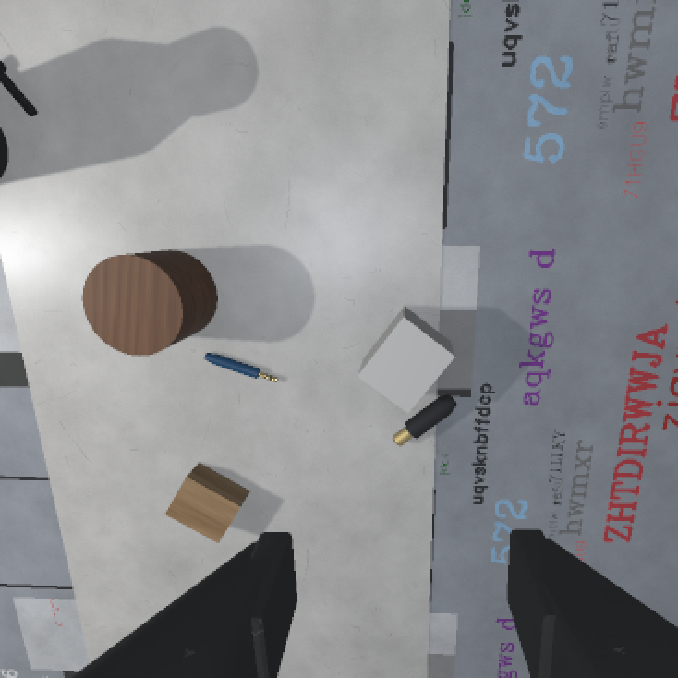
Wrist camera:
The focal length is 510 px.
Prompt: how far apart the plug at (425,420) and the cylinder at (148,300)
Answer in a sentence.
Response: A string stretched from the plug at (425,420) to the cylinder at (148,300) would measure 18.9 cm.

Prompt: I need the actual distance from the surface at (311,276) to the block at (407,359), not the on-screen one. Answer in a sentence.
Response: The surface at (311,276) and the block at (407,359) are 9.0 cm apart.

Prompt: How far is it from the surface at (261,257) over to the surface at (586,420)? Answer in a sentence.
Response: The surface at (586,420) lies at a distance from the surface at (261,257) of about 25.2 cm.

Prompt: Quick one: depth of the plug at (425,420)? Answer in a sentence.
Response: The z-distance from the camera to the plug at (425,420) is 34.7 cm.

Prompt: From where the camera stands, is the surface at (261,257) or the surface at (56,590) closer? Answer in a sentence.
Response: Checking the surface at (261,257) against the surface at (56,590), the one with less depth is the surface at (261,257).

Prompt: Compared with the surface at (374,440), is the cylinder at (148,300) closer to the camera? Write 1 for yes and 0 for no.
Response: 1

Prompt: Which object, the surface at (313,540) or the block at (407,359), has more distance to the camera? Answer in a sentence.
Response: Measured from the camera, the farther of the surface at (313,540) and the block at (407,359) is the surface at (313,540).

